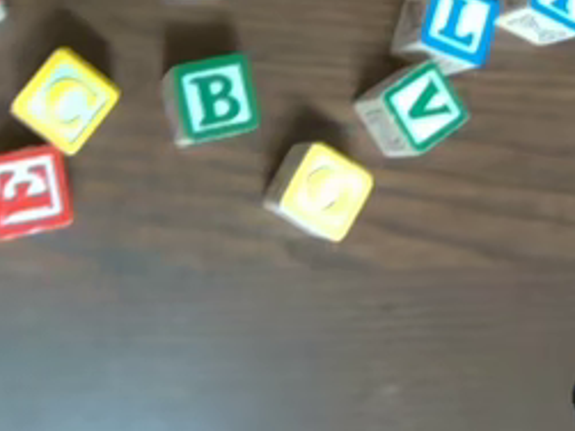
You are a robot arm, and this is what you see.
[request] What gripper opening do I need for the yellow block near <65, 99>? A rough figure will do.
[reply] 0.03 m
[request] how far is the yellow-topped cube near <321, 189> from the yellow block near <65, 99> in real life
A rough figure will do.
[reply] 0.11 m
